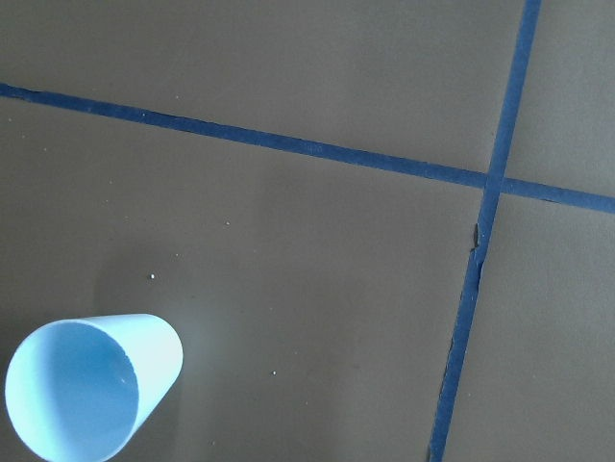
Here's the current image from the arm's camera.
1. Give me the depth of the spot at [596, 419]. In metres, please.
Roughly 0.283 m.
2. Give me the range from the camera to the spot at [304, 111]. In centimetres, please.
Roughly 30.4 cm.
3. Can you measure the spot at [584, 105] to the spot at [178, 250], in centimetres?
Roughly 28.7 cm.
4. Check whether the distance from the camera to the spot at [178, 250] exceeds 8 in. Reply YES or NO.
YES.
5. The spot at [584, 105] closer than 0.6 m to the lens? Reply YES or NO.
YES.
